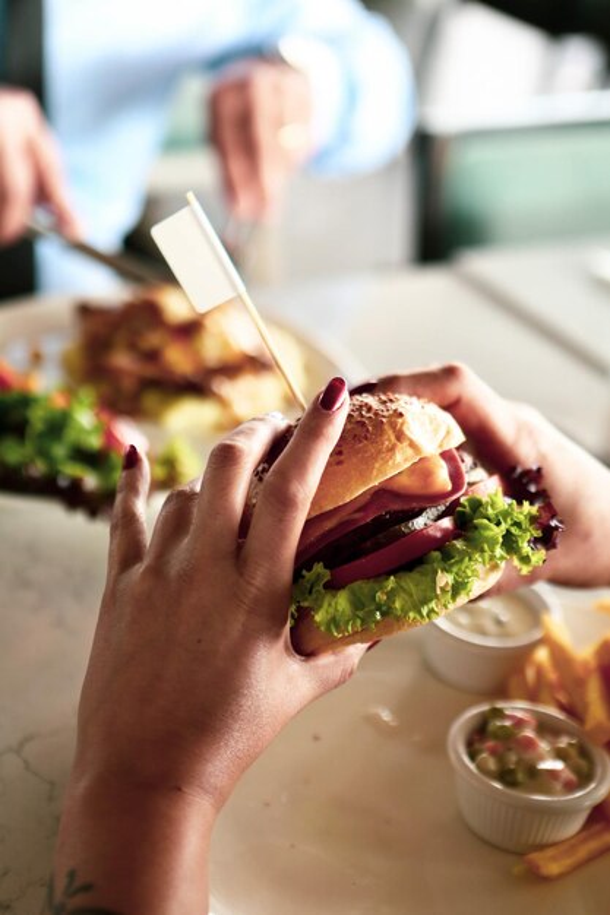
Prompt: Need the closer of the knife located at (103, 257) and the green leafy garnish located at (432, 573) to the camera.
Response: The green leafy garnish, I think.

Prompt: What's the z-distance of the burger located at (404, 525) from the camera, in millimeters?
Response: That's 647mm.

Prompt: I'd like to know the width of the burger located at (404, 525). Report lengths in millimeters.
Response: Looks like 109mm.

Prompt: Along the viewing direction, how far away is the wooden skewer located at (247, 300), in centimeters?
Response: Maybe 64.3cm.

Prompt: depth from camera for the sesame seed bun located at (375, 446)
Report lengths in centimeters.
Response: Roughly 64.2cm from the viewpoint.

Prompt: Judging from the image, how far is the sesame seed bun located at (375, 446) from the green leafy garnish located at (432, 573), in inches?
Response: About 2.2in apart.

